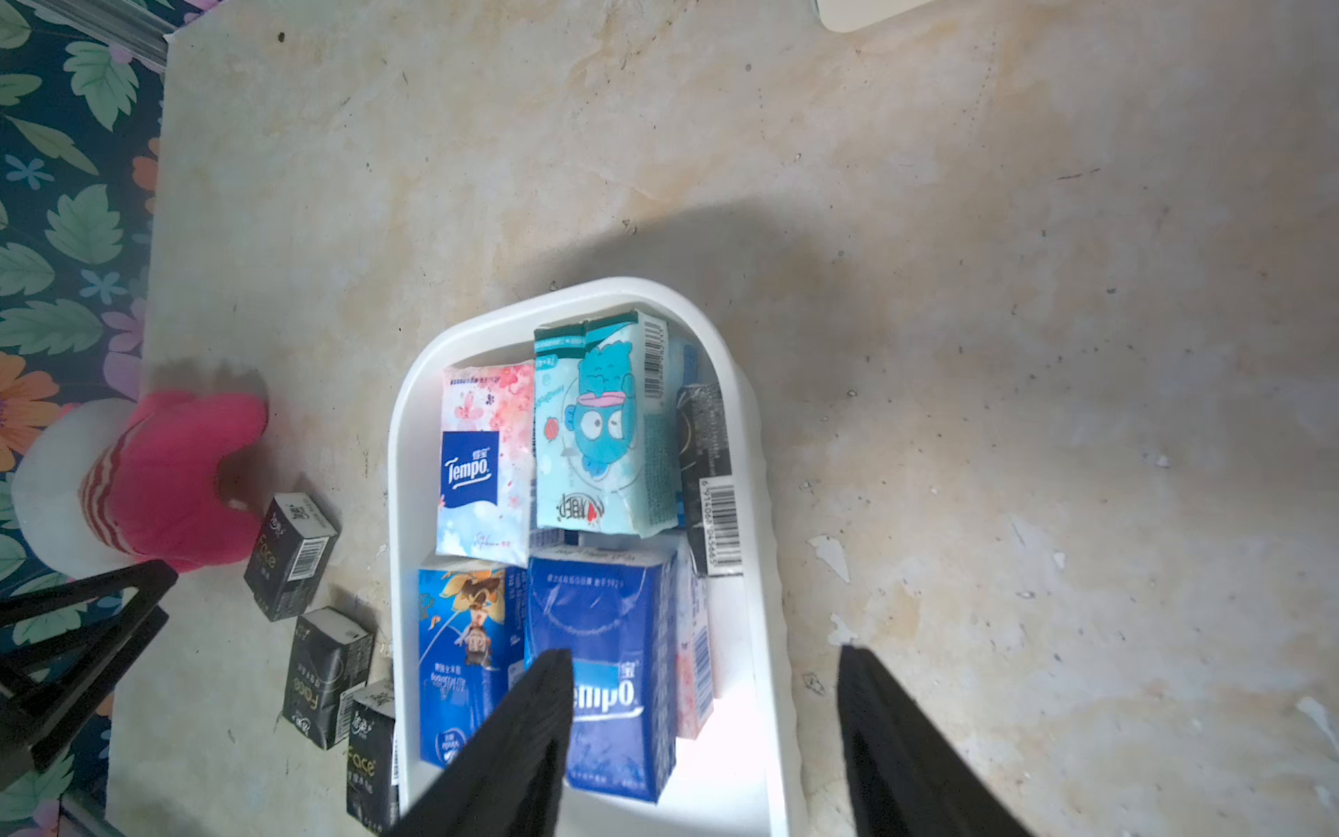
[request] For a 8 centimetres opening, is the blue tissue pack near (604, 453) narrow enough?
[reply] Yep.
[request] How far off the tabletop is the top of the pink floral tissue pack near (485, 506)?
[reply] It reaches 6.5 centimetres.
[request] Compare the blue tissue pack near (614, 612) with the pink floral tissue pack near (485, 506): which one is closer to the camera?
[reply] It's the blue tissue pack.
